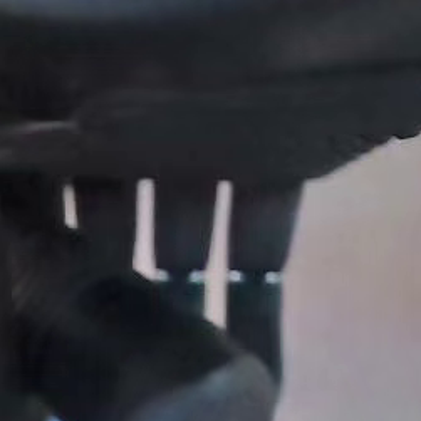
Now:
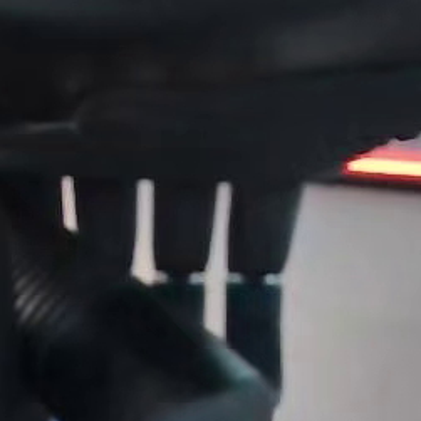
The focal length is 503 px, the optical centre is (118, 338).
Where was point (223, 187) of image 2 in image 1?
on the gripper
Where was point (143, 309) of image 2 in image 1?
on the gripper
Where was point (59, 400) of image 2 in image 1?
on the gripper
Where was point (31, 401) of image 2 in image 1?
on the gripper
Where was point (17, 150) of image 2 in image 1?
on the gripper
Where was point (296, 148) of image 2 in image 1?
on the gripper
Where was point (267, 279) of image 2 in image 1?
on the gripper
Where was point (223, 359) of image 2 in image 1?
on the gripper
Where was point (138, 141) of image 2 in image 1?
on the gripper
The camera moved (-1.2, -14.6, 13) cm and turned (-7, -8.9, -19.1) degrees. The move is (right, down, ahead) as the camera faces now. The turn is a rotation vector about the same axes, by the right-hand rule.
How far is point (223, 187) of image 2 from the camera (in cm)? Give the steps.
In image 1: it moves with the camera, so can't triangulate
Estimated depth ≈ 8.5 cm
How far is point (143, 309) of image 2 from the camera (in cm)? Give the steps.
In image 1: it moves with the camera, so can't triangulate
Estimated depth ≈ 8.2 cm
